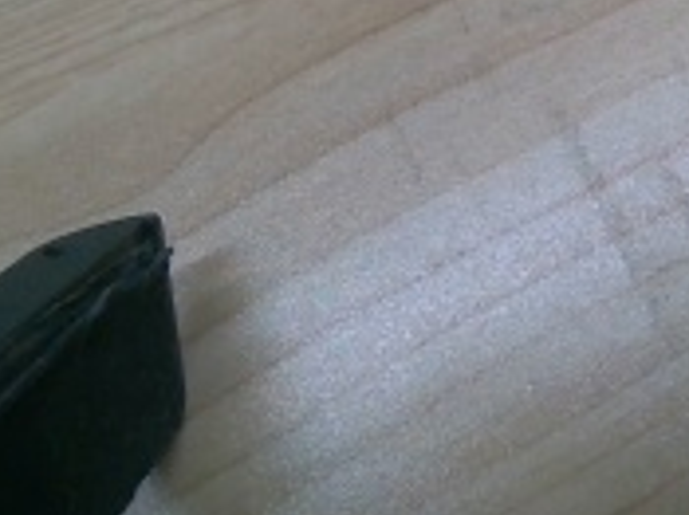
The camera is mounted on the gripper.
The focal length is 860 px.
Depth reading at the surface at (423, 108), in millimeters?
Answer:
Roughly 109 millimeters.
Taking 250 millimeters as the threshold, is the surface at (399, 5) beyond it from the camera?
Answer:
No.
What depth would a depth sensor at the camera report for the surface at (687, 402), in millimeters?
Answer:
Maybe 94 millimeters.
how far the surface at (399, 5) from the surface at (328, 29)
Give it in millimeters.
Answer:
It comes to 10 millimeters.
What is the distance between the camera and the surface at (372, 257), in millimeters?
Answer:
Roughly 106 millimeters.
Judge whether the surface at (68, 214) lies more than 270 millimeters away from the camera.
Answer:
No.
